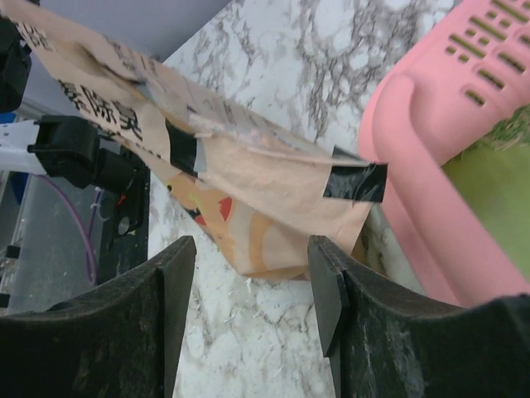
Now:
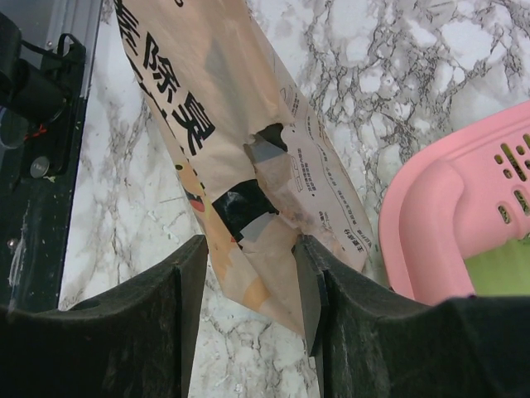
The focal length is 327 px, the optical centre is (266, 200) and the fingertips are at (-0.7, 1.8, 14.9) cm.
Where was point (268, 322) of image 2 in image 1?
[311, 303]
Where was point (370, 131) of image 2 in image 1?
[368, 98]
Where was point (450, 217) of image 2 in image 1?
[407, 114]
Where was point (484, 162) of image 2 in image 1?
[437, 59]
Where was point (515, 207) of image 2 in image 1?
[484, 86]
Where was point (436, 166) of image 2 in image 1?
[391, 80]
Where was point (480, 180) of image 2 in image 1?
[437, 75]
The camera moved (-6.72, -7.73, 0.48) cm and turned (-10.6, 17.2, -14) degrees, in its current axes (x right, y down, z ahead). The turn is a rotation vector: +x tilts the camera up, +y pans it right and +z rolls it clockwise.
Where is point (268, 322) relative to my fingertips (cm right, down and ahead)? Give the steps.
Same point in image 1: (311, 303)
Lens distortion: small
Without the rotation = (311, 303) rotated by (10.6, -17.2, 14) degrees = (194, 236)
Parallax in y = 236 - 322 = -86 px
Pixels from centre = 236 - 200 = 36 px
Depth = (focal length × move down - pixels from centre × move ahead) / parallax = (327 × (-7.73) - 36 × 0.48) / (-86) = (-2527.71 - 17.28) / (-86) = -2544.99 / (-86) = 29.6 cm
Right of the camera = (x - centre x) × depth / focal length = (268 - 266) × 29.6 / 327 = 0.2 cm
Down from the camera = (y - centre y) × depth / focal length = (322 - 200) × 29.6 / 327 = 11.0 cm
Offset = (right, down, depth) - fingertips = (0.2, 11.0, 29.6) - (-0.7, 1.8, 14.9) = (0.9, 9.2, 14.7) cm
Is that point where the fingertips would close? no
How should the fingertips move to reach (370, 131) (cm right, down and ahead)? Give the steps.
Same point in image 1: (368, 98)
Lens distortion: small
Without the rotation = (368, 98) rotated by (10.6, -17.2, 14) degrees = (300, 52)
Parallax in y = 52 - 131 = -79 px
Pixels from centre = 52 - 200 = -148 px
Depth = (focal length × move down - pixels from centre × move ahead) / parallax = (327 × (-7.73) - (-148) × 0.48) / (-79) = (-2527.71 - (-71.04)) / (-79) = -2456.67 / (-79) = 31.1 cm
Right of the camera = (x - centre x) × depth / focal length = (370 - 266) × 31.1 / 327 = 9.9 cm
Down from the camera = (y - centre y) × depth / focal length = (131 - 200) × 31.1 / 327 = -6.6 cm
Offset = (right, down, depth) - fingertips = (9.9, -6.6, 31.1) - (-0.7, 1.8, 14.9) = (10.6, -8.4, 16.2) cm
Is that point where the fingertips would close? no
